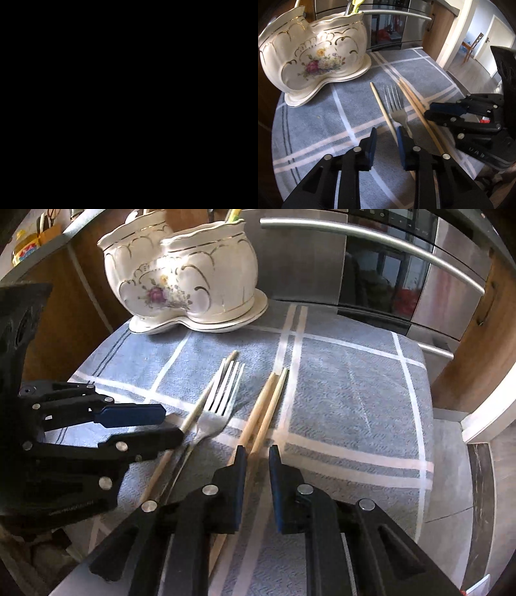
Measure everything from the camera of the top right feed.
**Question:** Please identify which of the cream floral two-pot utensil holder at (311,53) and the metal fork at (396,111) is nearest the camera.
**Answer:** The cream floral two-pot utensil holder

**Question:** How far away does the single chopstick at (382,107) sit from the point where this was shot, in centimetres? No need to be exact.
**Answer:** 15cm

**Question:** Estimate the camera's range to point (404,175). Use centimetres. No need to be exact.
**Answer:** 10cm

**Question:** How far is point (403,30) beyond point (450,106) as seen from the camera, in centimetres? No need to be exact.
**Answer:** 27cm

**Question:** How far back from point (389,113) is point (376,68) along the optical axis, in centimetres? No need to be exact.
**Answer:** 5cm

